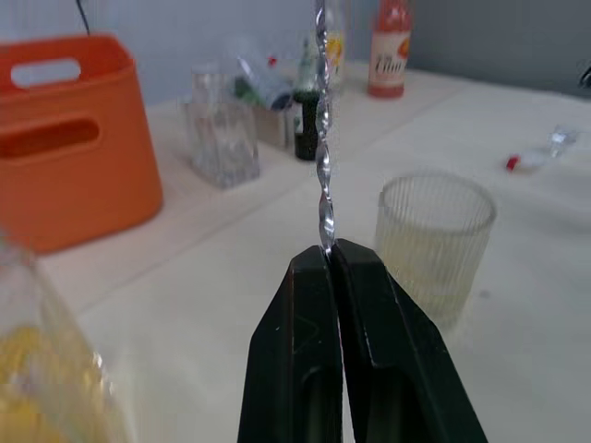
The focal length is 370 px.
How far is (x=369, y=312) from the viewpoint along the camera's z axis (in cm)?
6.4

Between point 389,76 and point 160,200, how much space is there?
0.433m

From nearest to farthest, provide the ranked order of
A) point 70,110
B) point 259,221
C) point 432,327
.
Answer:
point 432,327 → point 70,110 → point 259,221

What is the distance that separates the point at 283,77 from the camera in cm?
54.6

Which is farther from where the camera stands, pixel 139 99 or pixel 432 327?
pixel 139 99

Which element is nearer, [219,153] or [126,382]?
[126,382]

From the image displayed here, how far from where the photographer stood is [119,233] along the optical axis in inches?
14.77

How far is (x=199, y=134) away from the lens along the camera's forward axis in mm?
405

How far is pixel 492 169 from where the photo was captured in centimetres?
42.7

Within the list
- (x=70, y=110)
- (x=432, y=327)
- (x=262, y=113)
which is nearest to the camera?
(x=432, y=327)

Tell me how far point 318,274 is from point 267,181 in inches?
14.77

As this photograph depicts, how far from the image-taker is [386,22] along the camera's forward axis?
57.3cm

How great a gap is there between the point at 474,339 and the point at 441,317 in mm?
32

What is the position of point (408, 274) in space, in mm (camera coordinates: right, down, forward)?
(71, 34, 223)

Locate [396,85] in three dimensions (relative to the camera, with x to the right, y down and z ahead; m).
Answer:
(0.176, -0.229, 0.618)

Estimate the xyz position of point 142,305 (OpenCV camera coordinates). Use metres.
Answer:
(-0.123, 0.069, 0.295)

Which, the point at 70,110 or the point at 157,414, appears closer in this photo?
the point at 157,414

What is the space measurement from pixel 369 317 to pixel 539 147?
513mm

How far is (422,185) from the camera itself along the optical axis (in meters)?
0.249

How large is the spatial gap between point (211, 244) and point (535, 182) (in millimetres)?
357

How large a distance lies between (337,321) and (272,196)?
35.8 cm

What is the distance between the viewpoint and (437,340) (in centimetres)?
6.2

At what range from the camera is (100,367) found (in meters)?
0.248
